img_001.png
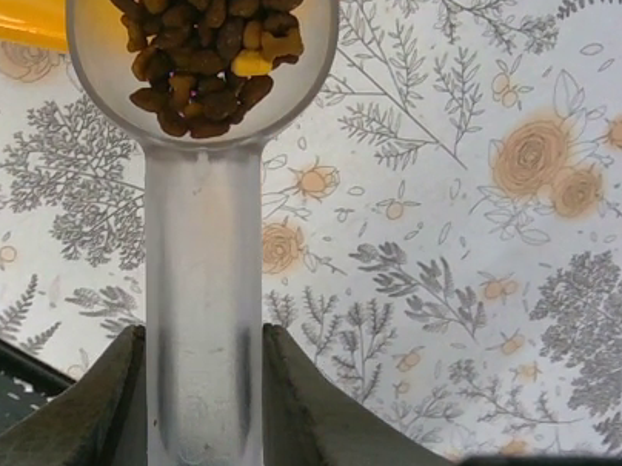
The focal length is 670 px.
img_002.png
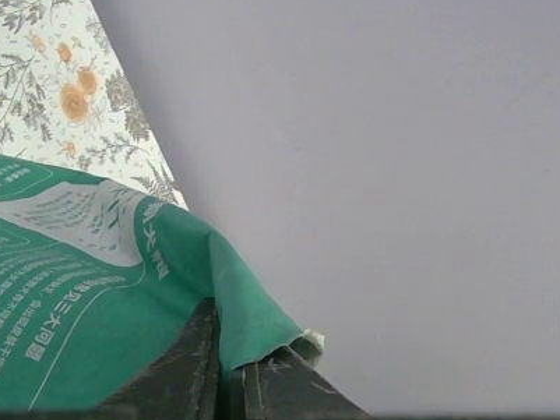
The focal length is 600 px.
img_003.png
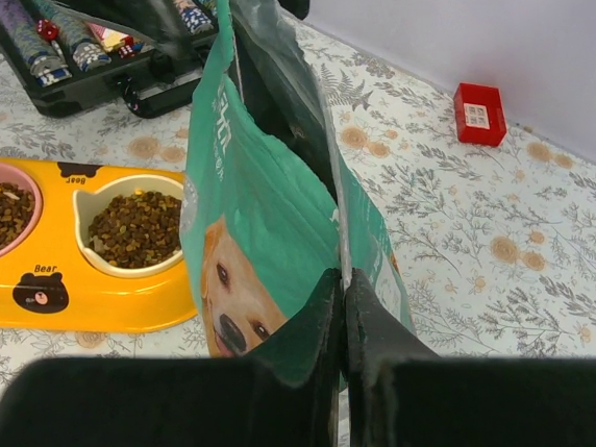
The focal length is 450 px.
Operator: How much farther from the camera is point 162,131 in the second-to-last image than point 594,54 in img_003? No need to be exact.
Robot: 20cm
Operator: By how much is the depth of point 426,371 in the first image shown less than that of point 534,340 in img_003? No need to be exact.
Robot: 10cm
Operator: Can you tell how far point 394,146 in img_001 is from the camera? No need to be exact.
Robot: around 33cm
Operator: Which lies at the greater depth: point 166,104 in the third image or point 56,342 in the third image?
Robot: point 166,104 in the third image
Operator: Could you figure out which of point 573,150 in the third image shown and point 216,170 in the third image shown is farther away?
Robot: point 573,150 in the third image shown
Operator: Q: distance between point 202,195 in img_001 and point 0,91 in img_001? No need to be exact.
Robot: around 17cm
